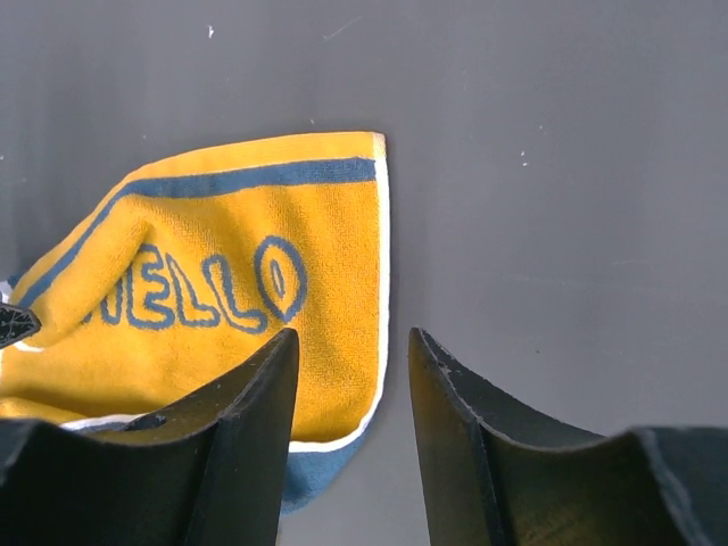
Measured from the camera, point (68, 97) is 262 mm away.
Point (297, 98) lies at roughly 236 mm from the camera.
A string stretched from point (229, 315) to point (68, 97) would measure 165 mm.
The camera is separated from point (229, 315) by 242 mm.
